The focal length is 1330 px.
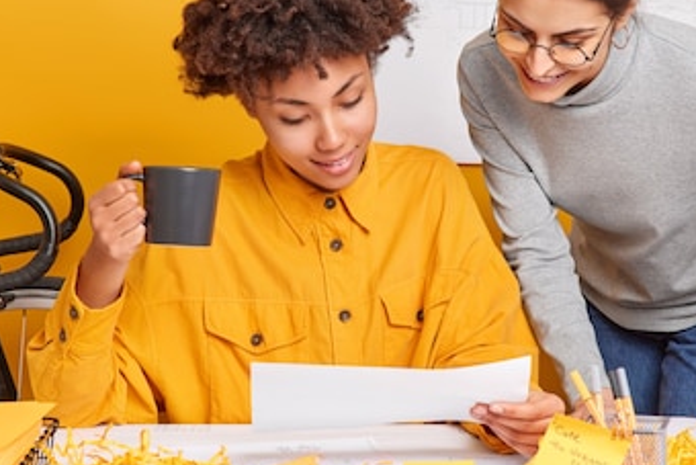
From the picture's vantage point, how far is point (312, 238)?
6.08ft

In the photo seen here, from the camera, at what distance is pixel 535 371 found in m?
1.88

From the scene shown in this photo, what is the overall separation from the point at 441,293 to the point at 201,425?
0.37m

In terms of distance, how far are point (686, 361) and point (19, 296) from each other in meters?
1.23

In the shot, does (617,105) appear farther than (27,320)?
No

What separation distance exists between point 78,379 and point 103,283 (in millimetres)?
123

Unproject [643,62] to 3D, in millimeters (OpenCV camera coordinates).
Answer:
(440, -252, 1957)

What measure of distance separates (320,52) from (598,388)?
0.63 metres

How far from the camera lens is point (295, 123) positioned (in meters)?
1.76

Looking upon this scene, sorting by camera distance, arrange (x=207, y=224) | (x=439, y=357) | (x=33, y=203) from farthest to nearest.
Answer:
(x=33, y=203) > (x=439, y=357) > (x=207, y=224)

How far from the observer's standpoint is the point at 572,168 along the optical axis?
200cm

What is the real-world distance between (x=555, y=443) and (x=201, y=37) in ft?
2.67

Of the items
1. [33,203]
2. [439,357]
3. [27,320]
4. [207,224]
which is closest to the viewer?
[207,224]

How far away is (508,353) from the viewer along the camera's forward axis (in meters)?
1.76

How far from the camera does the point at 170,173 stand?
5.00ft

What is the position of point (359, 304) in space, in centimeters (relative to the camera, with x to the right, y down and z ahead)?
(2, 10, 184)

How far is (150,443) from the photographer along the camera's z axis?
157 centimetres

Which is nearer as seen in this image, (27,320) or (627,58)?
(627,58)

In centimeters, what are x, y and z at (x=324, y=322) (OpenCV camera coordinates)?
(-3, 12, 184)

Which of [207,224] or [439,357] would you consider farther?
[439,357]

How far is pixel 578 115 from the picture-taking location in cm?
196

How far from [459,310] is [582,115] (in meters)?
0.36

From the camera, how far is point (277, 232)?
1866 millimetres
